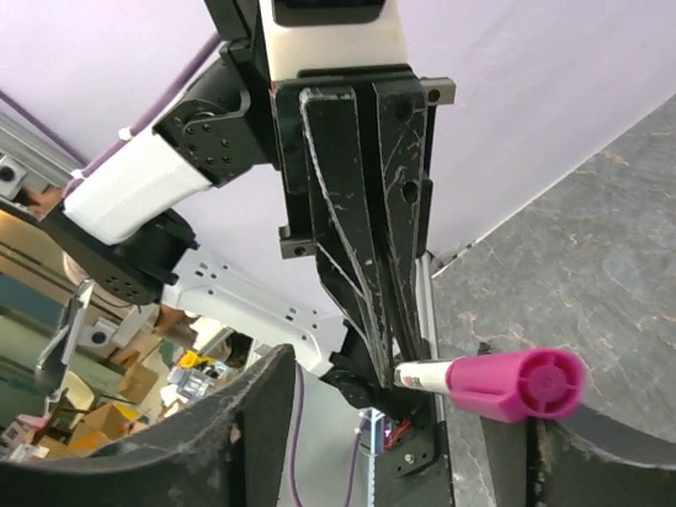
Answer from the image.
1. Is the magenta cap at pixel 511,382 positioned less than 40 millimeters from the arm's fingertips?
No
